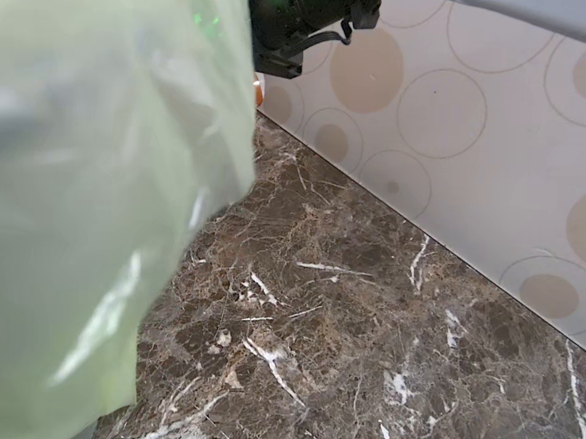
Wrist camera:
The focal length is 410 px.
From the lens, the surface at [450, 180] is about 603mm away.
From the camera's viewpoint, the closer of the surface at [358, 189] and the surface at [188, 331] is the surface at [188, 331].
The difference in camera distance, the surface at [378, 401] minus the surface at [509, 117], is -169mm.
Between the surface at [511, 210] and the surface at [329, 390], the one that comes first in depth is the surface at [329, 390].
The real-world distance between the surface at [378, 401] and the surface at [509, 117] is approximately 348mm.
